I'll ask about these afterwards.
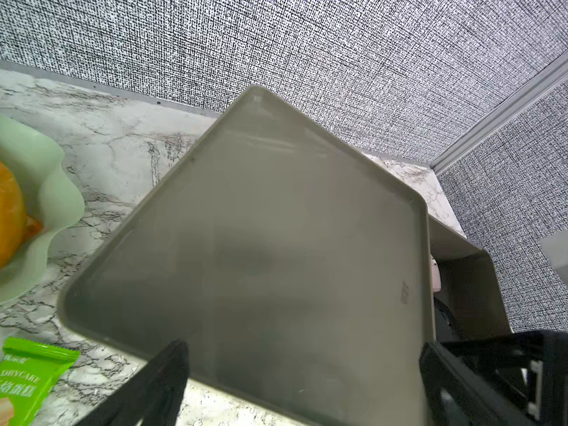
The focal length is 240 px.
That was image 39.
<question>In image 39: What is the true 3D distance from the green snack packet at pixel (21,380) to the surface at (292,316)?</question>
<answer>25.2 cm.</answer>
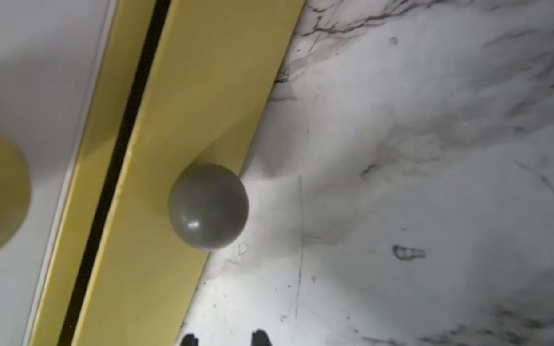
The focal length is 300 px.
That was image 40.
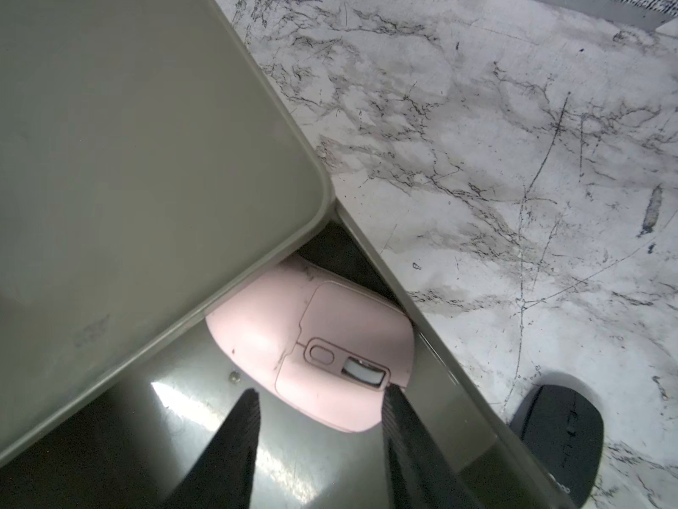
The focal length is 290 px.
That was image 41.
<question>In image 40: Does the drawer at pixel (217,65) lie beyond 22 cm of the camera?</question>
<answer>No.</answer>
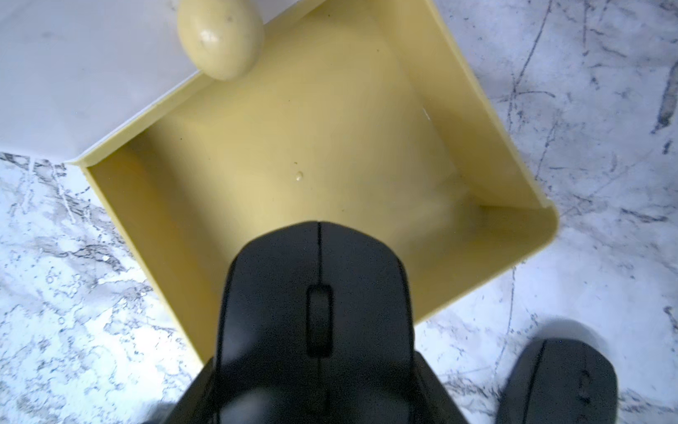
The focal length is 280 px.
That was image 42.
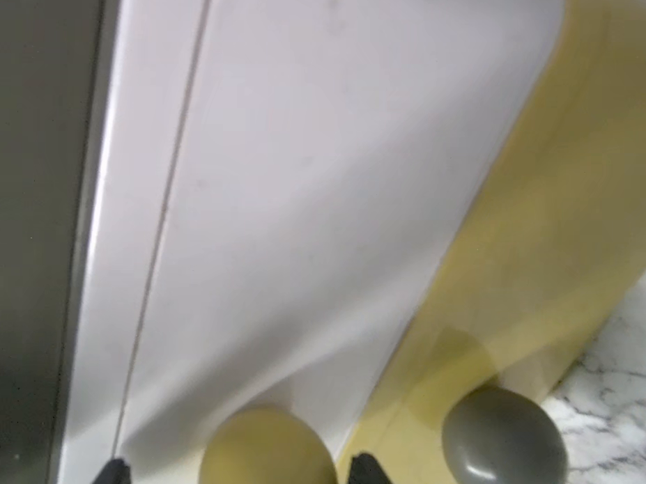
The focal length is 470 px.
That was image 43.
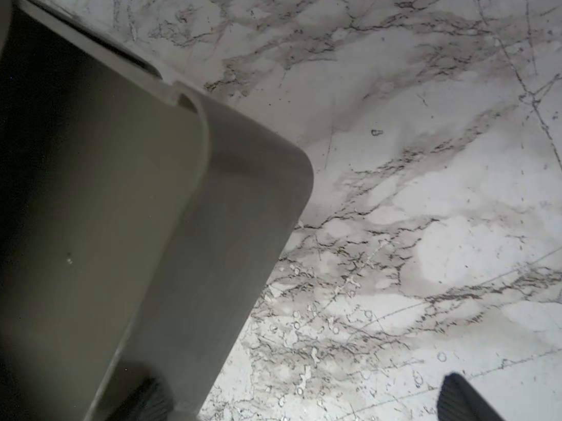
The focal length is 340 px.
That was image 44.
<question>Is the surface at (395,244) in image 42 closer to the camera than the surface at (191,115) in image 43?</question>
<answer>No.</answer>
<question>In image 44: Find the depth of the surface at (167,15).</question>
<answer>37.8 cm.</answer>
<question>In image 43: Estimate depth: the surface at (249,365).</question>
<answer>9.2 cm.</answer>
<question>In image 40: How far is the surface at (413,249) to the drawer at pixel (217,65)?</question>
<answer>8.4 cm.</answer>
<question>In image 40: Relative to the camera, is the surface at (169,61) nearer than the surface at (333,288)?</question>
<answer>Yes.</answer>
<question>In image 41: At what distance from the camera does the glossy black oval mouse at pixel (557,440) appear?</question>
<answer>25.0 cm.</answer>
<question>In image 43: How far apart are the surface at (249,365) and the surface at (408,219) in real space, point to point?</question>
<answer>4.0 cm.</answer>
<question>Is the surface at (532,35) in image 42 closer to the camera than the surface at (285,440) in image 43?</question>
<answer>No.</answer>
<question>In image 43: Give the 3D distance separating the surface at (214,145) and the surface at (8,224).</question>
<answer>3.0 cm.</answer>
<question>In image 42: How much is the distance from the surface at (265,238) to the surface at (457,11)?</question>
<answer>21.2 cm.</answer>
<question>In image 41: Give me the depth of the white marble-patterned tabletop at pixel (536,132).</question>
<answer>29.5 cm.</answer>
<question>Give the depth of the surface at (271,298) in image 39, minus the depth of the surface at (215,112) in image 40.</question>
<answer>3.2 cm.</answer>
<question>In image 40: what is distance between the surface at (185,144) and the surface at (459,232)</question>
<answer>8.8 cm.</answer>
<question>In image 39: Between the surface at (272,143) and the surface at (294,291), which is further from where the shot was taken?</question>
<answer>The surface at (272,143).</answer>
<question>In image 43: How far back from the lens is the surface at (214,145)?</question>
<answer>6.4 cm.</answer>
